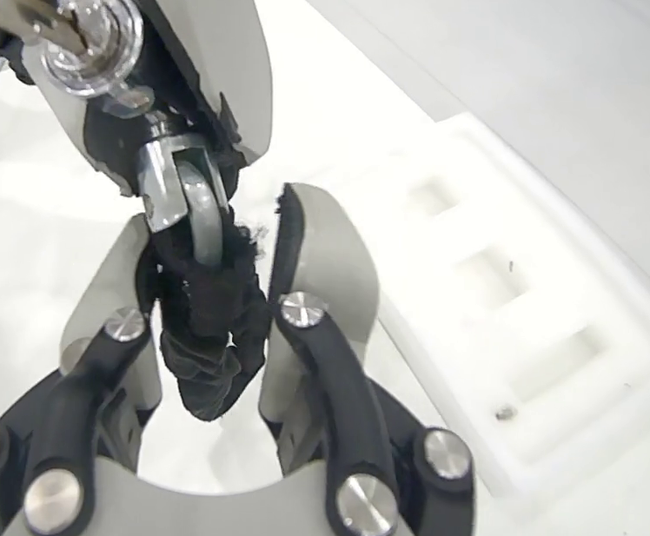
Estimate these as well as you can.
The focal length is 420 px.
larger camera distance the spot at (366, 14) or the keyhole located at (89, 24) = spot at (366, 14)
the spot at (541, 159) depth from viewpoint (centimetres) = 129
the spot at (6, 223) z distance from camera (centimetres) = 39
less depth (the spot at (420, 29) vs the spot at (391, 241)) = spot at (391, 241)
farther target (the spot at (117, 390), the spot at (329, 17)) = spot at (329, 17)
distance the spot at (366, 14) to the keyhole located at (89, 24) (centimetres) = 168
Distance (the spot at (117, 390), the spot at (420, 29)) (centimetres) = 169
